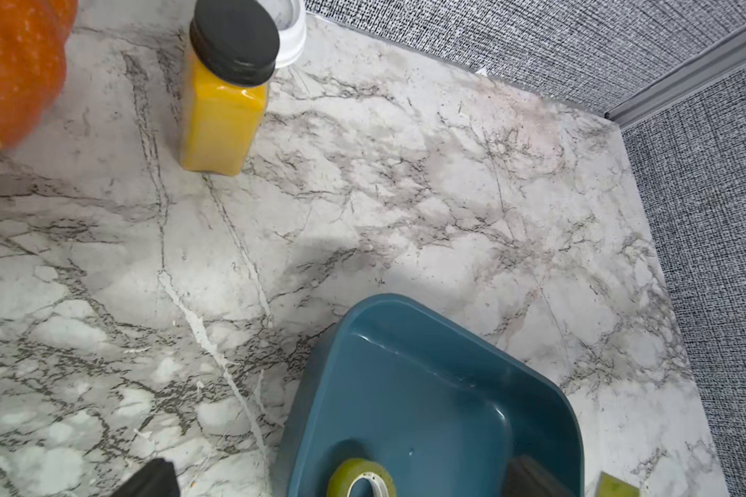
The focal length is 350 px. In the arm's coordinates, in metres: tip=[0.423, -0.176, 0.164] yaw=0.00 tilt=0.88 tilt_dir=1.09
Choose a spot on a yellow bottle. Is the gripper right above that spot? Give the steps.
Yellow bottle: pixel (234, 31)
Going straight down, the gripper lands at: (219, 423)
Offset right in the picture: about -0.029 m, after correcting for the viewing angle (in raw pixels, the point is right of the landing spot)
Offset up in the picture: about 0.174 m
Picture right, in the arm's axes = (cos(yaw), sin(yaw)) = (cos(0.00), sin(0.00)) = (1.000, 0.000)
Picture up, in the arm's axes = (-sin(yaw), cos(yaw)) = (0.000, 1.000)
Move = offset right * picture right + offset up * picture up = -0.029 * (1.000, 0.000) + 0.174 * (0.000, 1.000) = (-0.029, 0.174) m
New position = tip + move = (0.423, -0.176) + (-0.029, 0.174) = (0.394, -0.002) m
Length of the move = sqrt((-0.029)^2 + 0.174^2) = 0.176 m
Lined up (within 0.02 m)? 0.176 >= 0.02, so no
